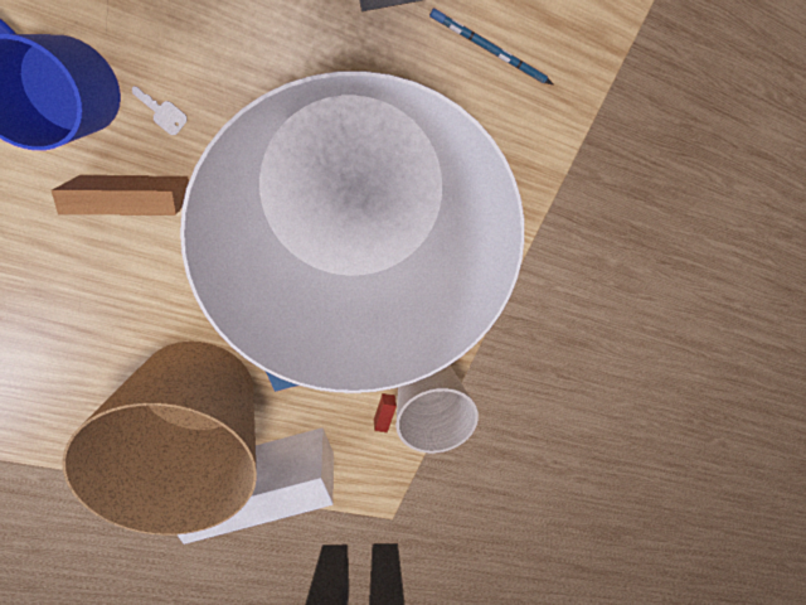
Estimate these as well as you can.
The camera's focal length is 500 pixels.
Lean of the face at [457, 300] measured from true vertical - 8 degrees
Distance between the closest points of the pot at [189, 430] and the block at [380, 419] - 15.3 cm
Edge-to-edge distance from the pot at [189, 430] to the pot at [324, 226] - 9.7 cm
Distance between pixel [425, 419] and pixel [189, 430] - 29.7 cm
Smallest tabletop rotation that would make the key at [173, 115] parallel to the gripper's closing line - 45 degrees
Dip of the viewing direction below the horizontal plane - 61 degrees
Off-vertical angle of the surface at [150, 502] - 9 degrees
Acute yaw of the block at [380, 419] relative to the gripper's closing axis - 74 degrees
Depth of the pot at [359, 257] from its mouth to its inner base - 17.2 cm
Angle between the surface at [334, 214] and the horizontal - 0 degrees
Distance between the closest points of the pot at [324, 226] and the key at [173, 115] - 7.0 cm
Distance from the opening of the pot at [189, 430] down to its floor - 13.4 cm
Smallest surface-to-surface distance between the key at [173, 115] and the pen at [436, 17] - 24.1 cm
